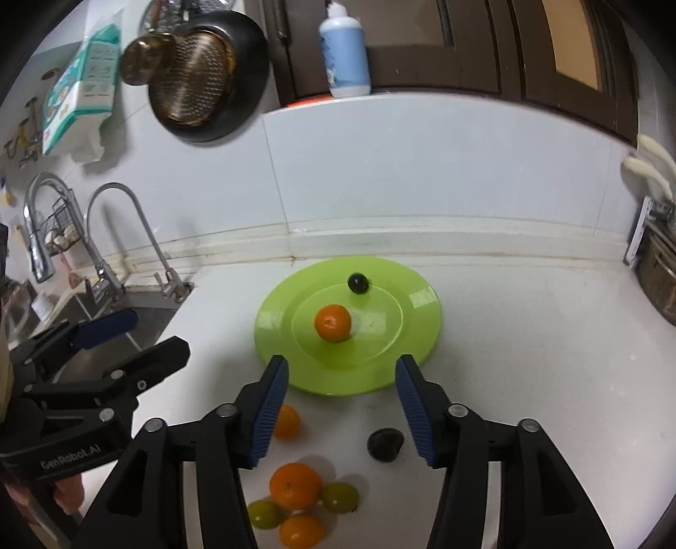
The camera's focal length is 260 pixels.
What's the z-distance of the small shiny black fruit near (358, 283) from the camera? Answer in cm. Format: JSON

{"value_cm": 32.7}

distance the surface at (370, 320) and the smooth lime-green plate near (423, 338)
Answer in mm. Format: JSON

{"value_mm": 68}

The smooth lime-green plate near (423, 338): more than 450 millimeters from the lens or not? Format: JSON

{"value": false}

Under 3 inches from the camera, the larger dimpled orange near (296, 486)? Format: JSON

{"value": false}

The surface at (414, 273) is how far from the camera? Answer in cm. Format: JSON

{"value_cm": 33.3}

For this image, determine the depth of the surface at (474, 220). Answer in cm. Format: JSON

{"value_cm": 35.8}

